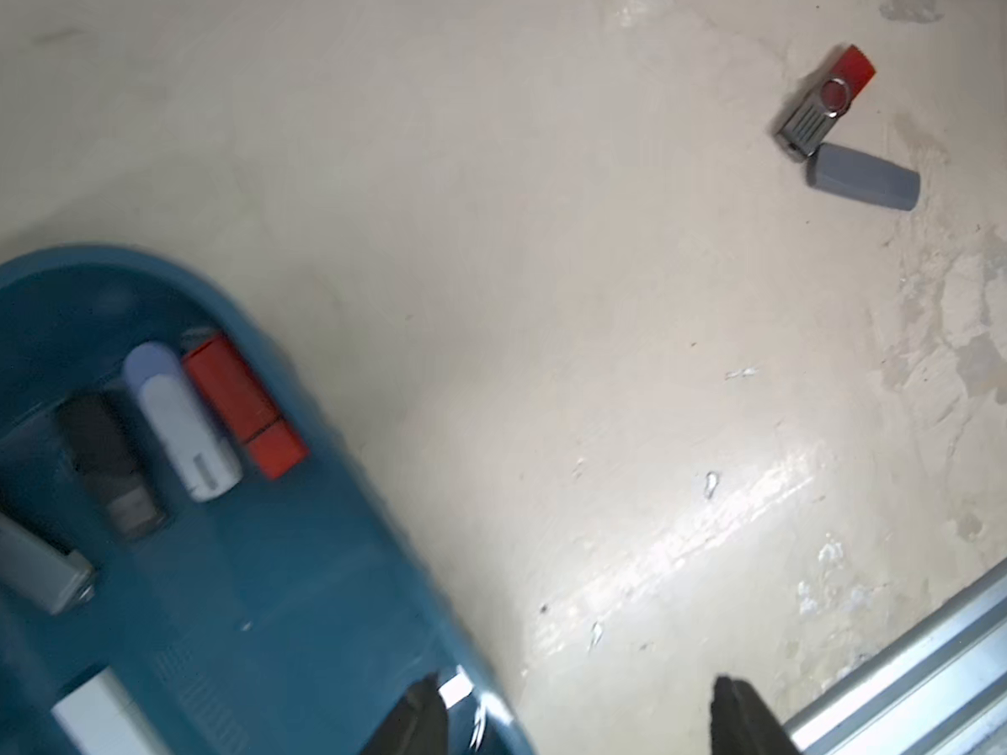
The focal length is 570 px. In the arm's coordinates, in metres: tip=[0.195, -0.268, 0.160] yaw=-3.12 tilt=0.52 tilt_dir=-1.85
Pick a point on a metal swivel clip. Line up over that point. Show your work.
Metal swivel clip: at (824, 102)
Spot straight below the gripper: (530, 525)
Gap right in the image ≈ 0.133 m
Gap up in the image ≈ 0.176 m
Image right, in the arm's axes = (cos(yaw), sin(yaw)) = (cos(-3.12), sin(-3.12)) = (-1.000, -0.022)
Image up, in the arm's axes = (-sin(yaw), cos(yaw)) = (0.022, -1.000)
Move = gap right · image right + gap up · image up = 0.133 · (-1.000, -0.022) + 0.176 · (0.022, -1.000) = (-0.129, -0.179) m
New position = tip + move = (0.195, -0.268) + (-0.129, -0.179) = (0.066, -0.447) m
Length of the move = √((-0.129)² + (-0.179)²) = 0.221 m
Lined up before the move (within 0.02 m)? 0.221 ≥ 0.02, so no
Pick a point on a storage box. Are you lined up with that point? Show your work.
Storage box: at (310, 614)
Spot straight below the gripper: (530, 525)
Gap right in the image ≈ -0.089 m
Gap up in the image ≈ -0.030 m
Image right, in the arm's axes = (cos(yaw), sin(yaw)) = (cos(-3.12), sin(-3.12)) = (-1.000, -0.022)
Image up, in the arm's axes = (-sin(yaw), cos(yaw)) = (0.022, -1.000)
Move = gap right · image right + gap up · image up = -0.089 · (-1.000, -0.022) + (-0.030) · (0.022, -1.000) = (0.088, 0.032) m
New position = tip + move = (0.195, -0.268) + (0.088, 0.032) = (0.283, -0.236) m
Length of the move = √(0.088² + 0.032²) = 0.094 m
Lined up (within 0.02 m)? 0.094 ≥ 0.02, so no
